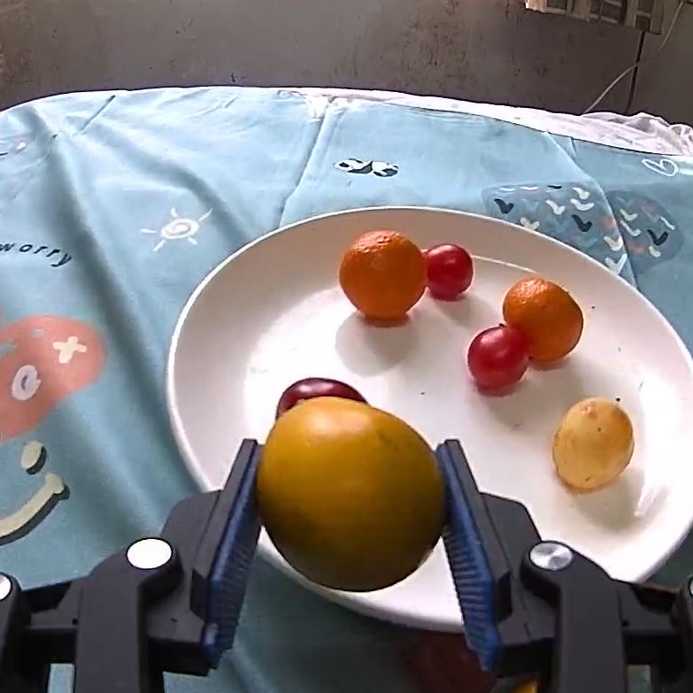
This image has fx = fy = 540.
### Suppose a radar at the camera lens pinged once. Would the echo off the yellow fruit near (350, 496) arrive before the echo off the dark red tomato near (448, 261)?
yes

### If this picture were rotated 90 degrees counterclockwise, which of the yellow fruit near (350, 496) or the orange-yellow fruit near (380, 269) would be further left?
the orange-yellow fruit

